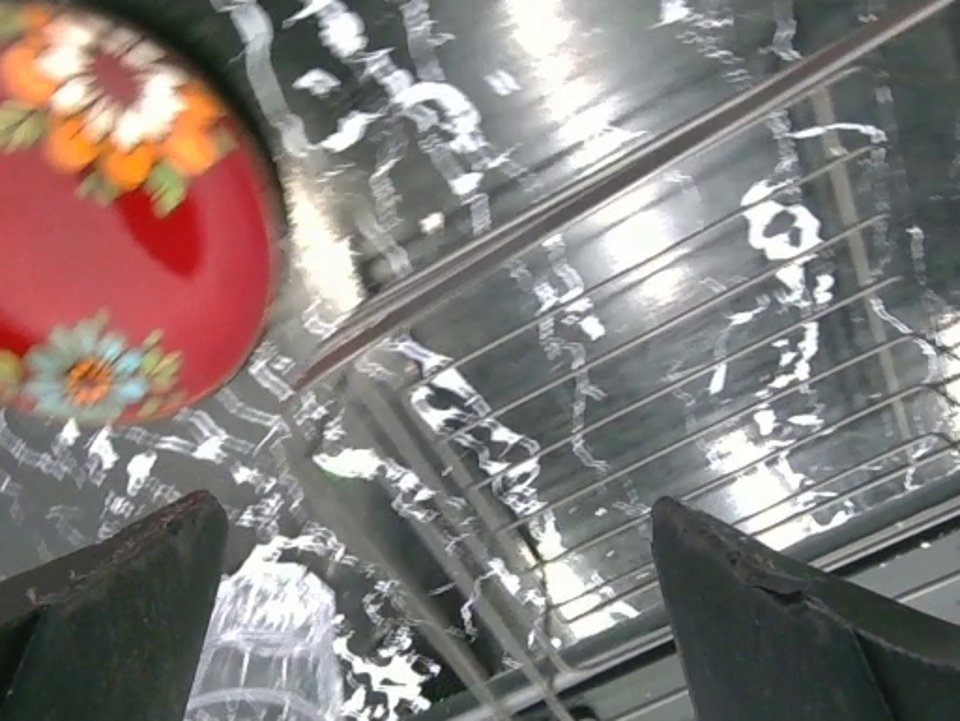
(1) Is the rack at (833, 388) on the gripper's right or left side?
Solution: The answer is right.
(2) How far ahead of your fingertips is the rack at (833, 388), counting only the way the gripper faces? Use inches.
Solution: Around 6.2 in to go.
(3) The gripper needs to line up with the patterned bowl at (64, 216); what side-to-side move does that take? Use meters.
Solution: From here, 0.149 m left.
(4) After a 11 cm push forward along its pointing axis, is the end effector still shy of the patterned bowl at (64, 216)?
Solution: Yes
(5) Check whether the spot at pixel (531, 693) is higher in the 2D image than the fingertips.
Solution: No.
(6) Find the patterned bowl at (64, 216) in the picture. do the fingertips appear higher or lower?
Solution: The fingertips are lower in the picture.
